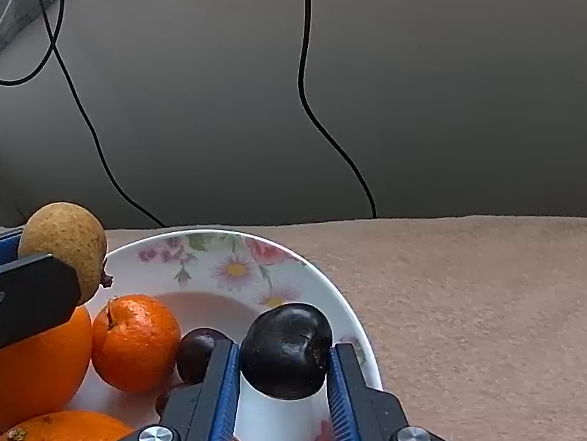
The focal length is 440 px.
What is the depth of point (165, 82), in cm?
33.7
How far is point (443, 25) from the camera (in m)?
0.250
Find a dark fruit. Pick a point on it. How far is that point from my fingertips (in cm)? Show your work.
Where the fingertips would meet: at (281, 365), depth ≈ 12.9 cm
Dark fruit: at (285, 348), depth ≈ 11.2 cm
Forward = object depth − fingertip depth = 11.2 − 12.9 = -1.7 cm
Right of the fingertips ≈ 0.1 cm
Down from the fingertips ≈ -0.9 cm
Total distance = √(forward² + right² + down²) = √((-1.7)² + 0.1² + (-0.9)²) = 1.9 cm
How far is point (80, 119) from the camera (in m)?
0.388
